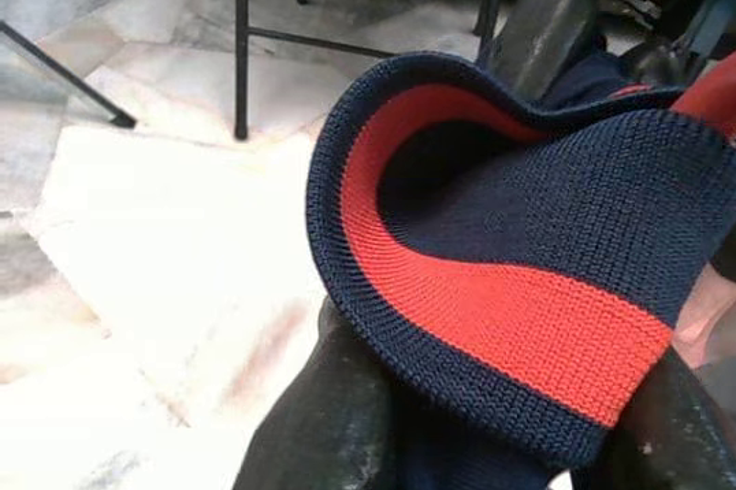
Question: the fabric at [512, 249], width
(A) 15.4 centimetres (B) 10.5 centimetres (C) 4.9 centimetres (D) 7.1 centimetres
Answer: C

